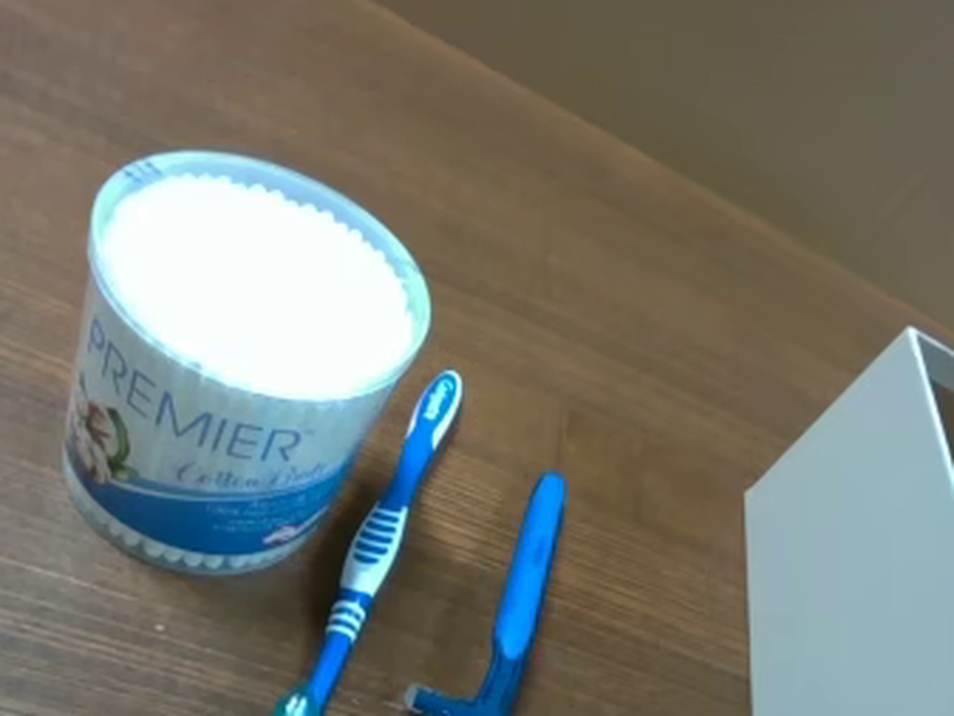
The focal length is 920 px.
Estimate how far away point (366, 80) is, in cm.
46.9
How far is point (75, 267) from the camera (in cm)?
29.7
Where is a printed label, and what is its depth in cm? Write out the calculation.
Position in the image: (213, 462)
Edge pixels: (74, 392), (338, 486)
Apparent size = √((338 − 74)² + (486 − 392)²) = 280 px
True size ≈ 6.7 cm
Distance from the camera = focal length × true size ÷ apparent size = 920 × 6.7 ÷ 280 = 22.0 cm
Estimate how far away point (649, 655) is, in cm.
31.4
